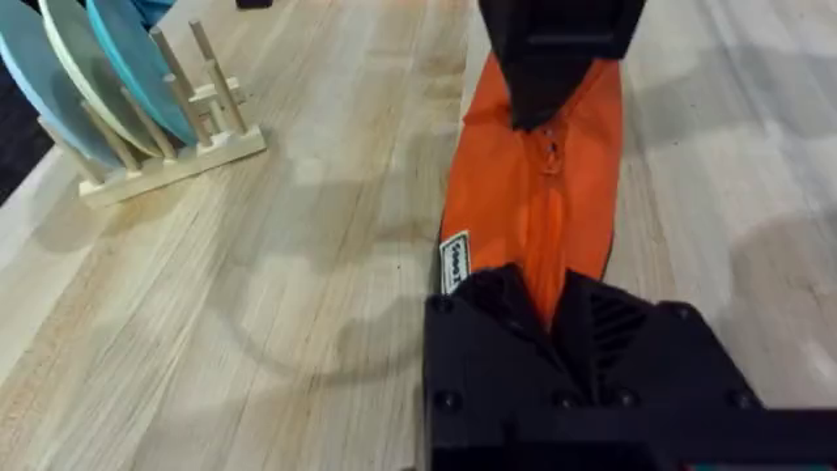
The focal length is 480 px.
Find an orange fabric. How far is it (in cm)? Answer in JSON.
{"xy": [532, 178], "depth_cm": 20.1}
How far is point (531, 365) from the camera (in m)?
0.132
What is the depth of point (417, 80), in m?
0.405
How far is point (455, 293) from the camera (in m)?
0.174
